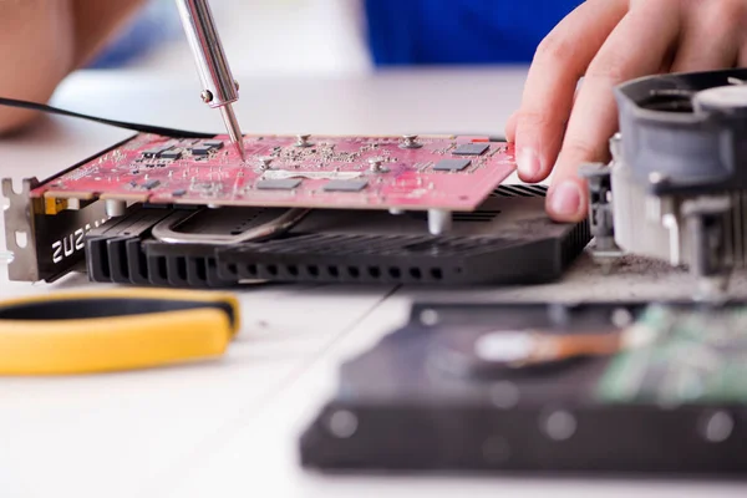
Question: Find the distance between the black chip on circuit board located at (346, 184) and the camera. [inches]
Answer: 27.6 in, roughly.

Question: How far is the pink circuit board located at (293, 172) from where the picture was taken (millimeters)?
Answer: Around 732 mm.

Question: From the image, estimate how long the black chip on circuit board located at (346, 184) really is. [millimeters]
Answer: 17 mm end to end.

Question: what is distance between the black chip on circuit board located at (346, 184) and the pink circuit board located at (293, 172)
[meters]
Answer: I get 0.039 m.

